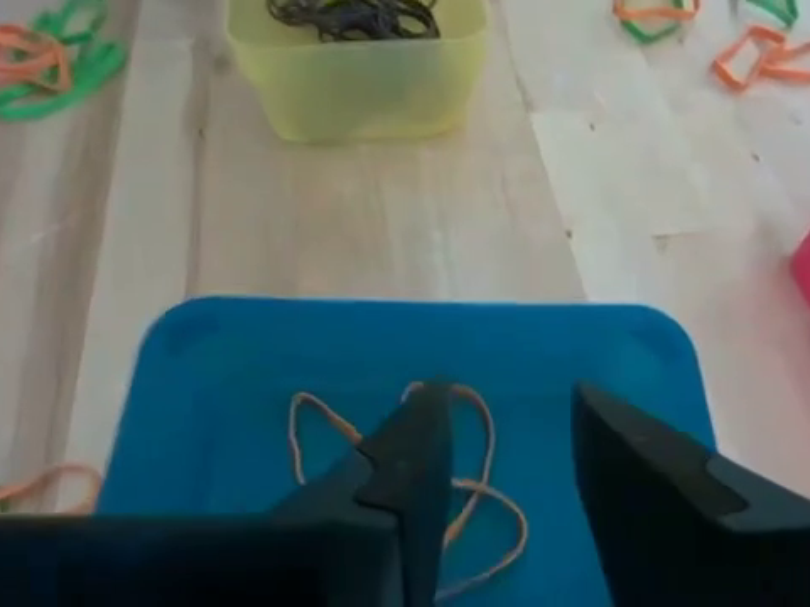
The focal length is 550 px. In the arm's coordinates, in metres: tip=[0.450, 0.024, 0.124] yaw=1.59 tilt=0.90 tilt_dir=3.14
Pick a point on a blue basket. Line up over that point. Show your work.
Blue basket: at (235, 353)
Spot straight below the gripper: (482, 518)
Error right in the image ≈ -0.094 m
Error up in the image ≈ 0.050 m
Image right, in the arm's axes = (cos(yaw), sin(yaw)) = (cos(1.59), sin(1.59)) = (-0.019, 1.000)
Image up, in the arm's axes = (-sin(yaw), cos(yaw)) = (-1.000, -0.019)
Move = error right * image right + error up * image up = -0.094 * (-0.019, 1.000) + 0.050 * (-1.000, -0.019) = (-0.048, -0.095) m
Goal = tip + move = (0.450, 0.024) + (-0.048, -0.095) = (0.402, -0.071) m
Distance to move = sqrt((-0.048)^2 + (-0.095)^2) = 0.106 m
Lined up already (within 0.02 m)? 0.106 >= 0.02, so no
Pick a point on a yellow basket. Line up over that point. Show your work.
Yellow basket: at (378, 90)
Spot straight below the gripper: (482, 518)
Error right in the image ≈ -0.052 m
Error up in the image ≈ 0.197 m
Image right, in the arm's axes = (cos(yaw), sin(yaw)) = (cos(1.59), sin(1.59)) = (-0.019, 1.000)
Image up, in the arm's axes = (-sin(yaw), cos(yaw)) = (-1.000, -0.019)
Move = error right * image right + error up * image up = -0.052 * (-0.019, 1.000) + 0.197 * (-1.000, -0.019) = (-0.196, -0.056) m
Goal = tip + move = (0.450, 0.024) + (-0.196, -0.056) = (0.254, -0.032) m
Distance to move = sqrt((-0.196)^2 + (-0.056)^2) = 0.204 m
Lined up already (within 0.02 m)? 0.204 >= 0.02, so no
